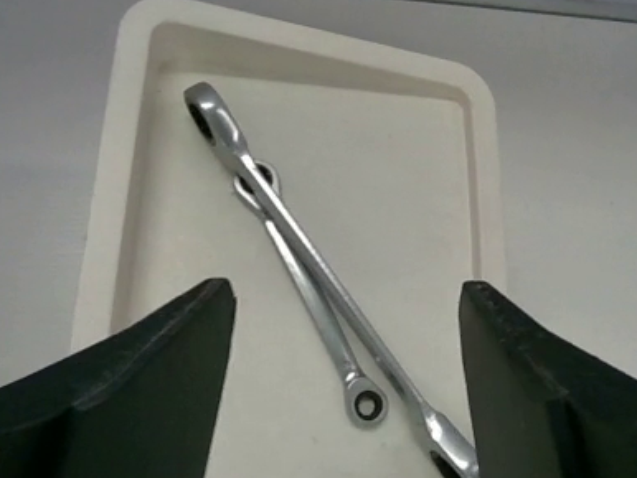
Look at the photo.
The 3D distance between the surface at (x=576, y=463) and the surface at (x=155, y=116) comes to 0.281 m.
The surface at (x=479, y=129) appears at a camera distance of 0.338 m.
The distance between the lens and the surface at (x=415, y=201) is 0.330 m.
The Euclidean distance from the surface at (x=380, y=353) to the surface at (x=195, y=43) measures 0.169 m.
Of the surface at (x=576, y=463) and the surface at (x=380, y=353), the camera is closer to the surface at (x=576, y=463).
